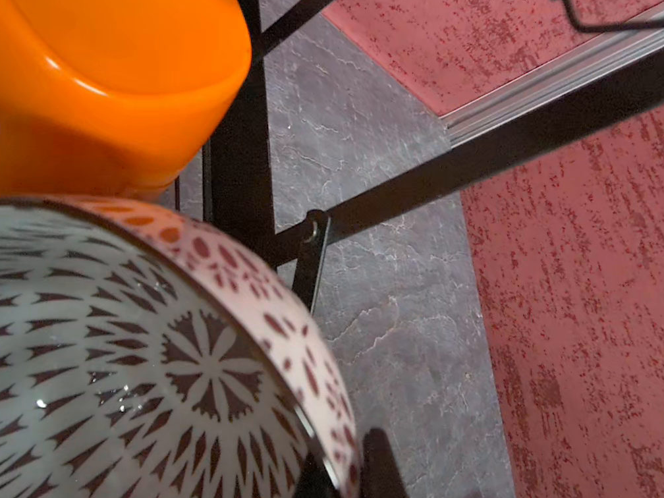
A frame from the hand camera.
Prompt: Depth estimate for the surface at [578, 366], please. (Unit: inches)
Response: 19.2 inches

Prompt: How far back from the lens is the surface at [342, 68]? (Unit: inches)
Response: 16.1 inches

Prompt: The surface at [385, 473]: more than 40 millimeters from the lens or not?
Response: Yes

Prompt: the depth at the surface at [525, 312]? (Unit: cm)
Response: 53.4 centimeters

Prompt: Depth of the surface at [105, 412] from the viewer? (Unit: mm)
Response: 139 millimeters

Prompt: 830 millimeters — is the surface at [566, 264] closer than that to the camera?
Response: Yes

